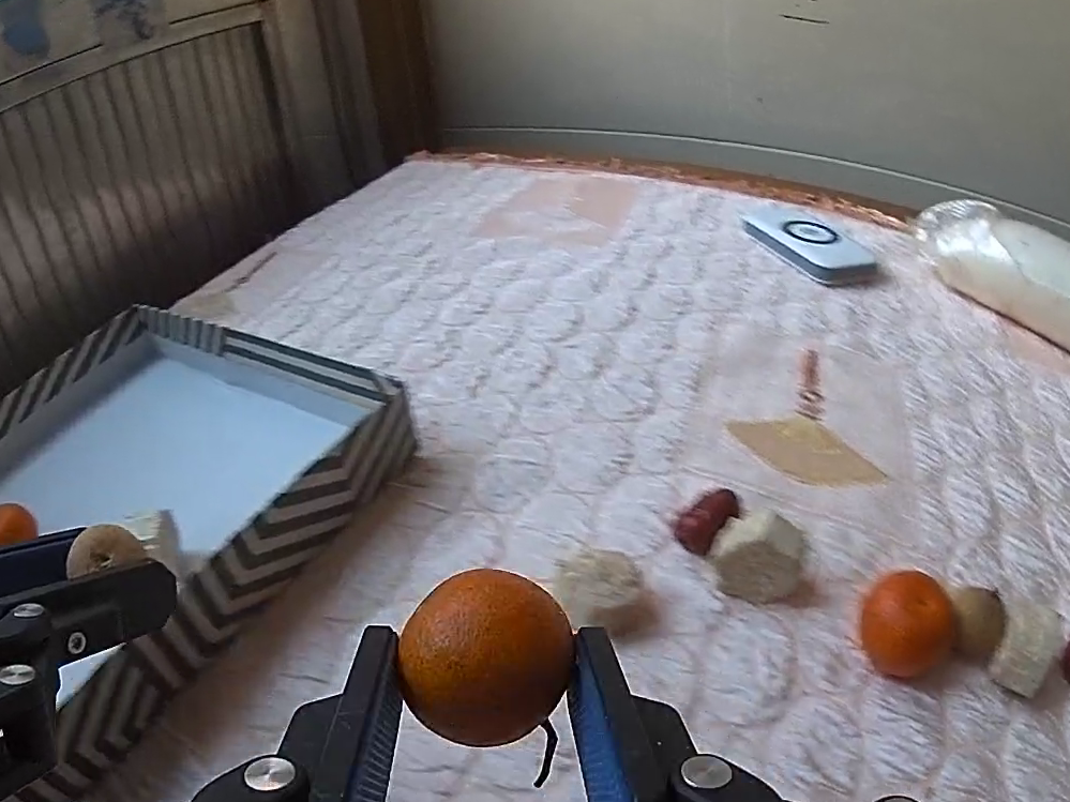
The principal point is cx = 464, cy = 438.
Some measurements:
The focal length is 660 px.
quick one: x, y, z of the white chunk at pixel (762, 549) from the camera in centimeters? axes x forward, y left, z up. 19.7, -9.3, -2.2
